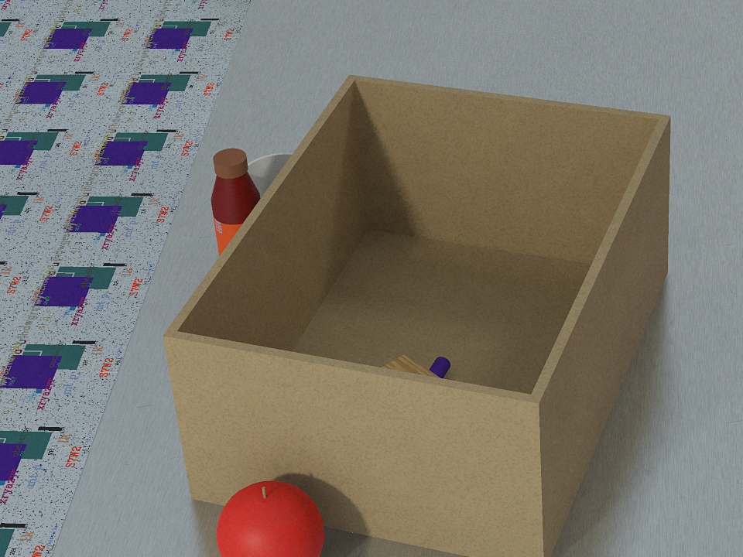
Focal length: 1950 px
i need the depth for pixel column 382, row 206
6.1 feet
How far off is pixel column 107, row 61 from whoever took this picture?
11.4 feet
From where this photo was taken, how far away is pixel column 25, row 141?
10.7 feet
